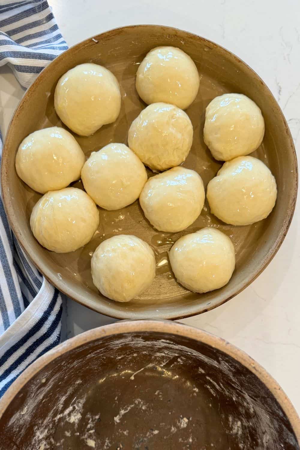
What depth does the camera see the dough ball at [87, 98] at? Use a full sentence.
The estimated depth of the dough ball at [87, 98] from the camera is 48.3 centimeters.

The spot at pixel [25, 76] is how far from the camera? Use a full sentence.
Along the camera's viewing axis, the spot at pixel [25, 76] is 50.8 centimeters out.

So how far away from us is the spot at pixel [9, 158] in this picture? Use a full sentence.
The z-distance from the camera to the spot at pixel [9, 158] is 48.0 centimeters.

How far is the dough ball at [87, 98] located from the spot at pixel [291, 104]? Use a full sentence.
The 3D distance between the dough ball at [87, 98] and the spot at pixel [291, 104] comes to 22.0 centimeters.

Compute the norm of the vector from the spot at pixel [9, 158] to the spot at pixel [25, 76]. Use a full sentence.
Going straight from the spot at pixel [9, 158] to the spot at pixel [25, 76] covers 8.8 centimeters.

